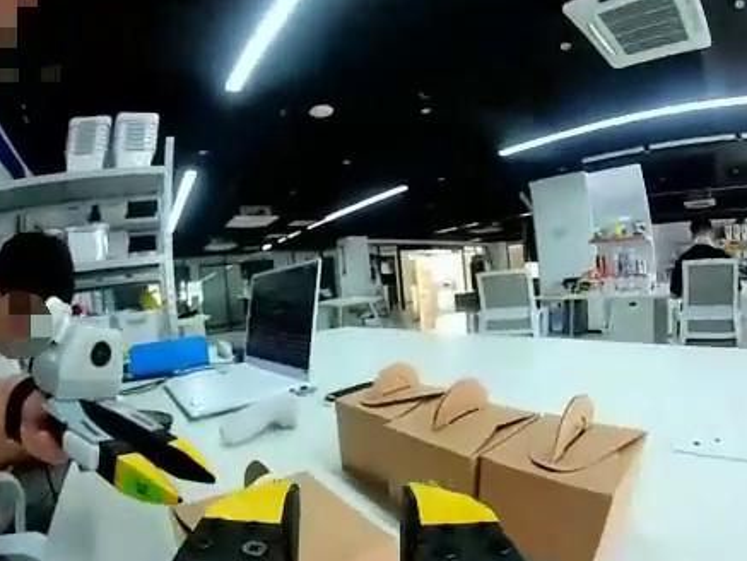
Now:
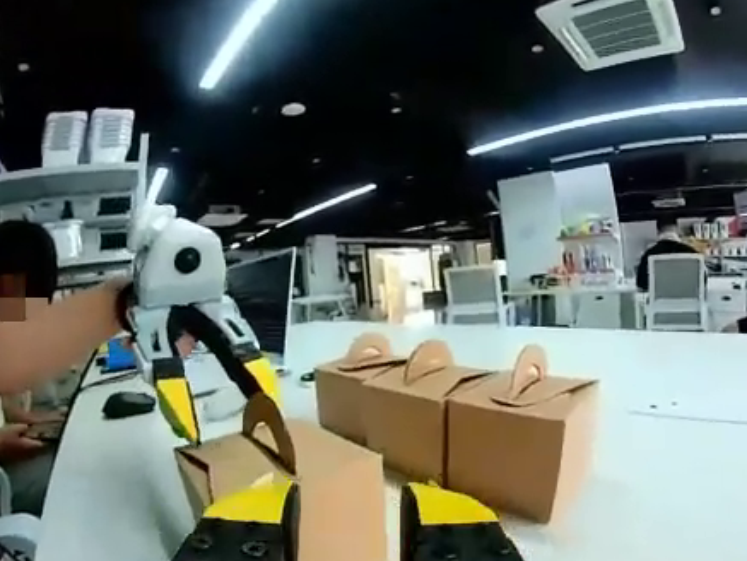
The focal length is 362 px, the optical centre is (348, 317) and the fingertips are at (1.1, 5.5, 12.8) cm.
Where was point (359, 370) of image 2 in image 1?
[384, 406]
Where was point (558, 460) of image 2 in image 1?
[600, 533]
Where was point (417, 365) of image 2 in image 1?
[448, 408]
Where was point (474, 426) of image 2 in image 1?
[510, 487]
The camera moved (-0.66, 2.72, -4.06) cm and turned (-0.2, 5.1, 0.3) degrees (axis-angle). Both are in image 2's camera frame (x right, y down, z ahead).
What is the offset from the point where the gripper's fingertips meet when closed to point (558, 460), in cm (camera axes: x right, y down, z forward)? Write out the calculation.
Same point in image 1: (600, 533)
Lens distortion: too large to triangulate
Estimated depth ≈ 18.9 cm
Right of the camera ≈ 13.4 cm
Down from the camera ≈ 9.2 cm
From the fingertips = (right, down, depth) − fingertips = (13.4, 9.2, 18.9) − (1.1, 5.5, 12.8) = (12.3, 3.7, 6.1) cm
Would the fingertips close on that exact spot? no
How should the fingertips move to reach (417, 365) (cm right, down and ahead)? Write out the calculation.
Same point in image 1: (448, 408)
Lens distortion: too large to triangulate
Estimated depth ≈ 31.4 cm
Right of the camera ≈ 6.2 cm
Down from the camera ≈ 4.3 cm
From the fingertips = (right, down, depth) − fingertips = (6.2, 4.3, 31.4) − (1.1, 5.5, 12.8) = (5.1, -1.2, 18.6) cm
Would the fingertips close on that exact spot? no
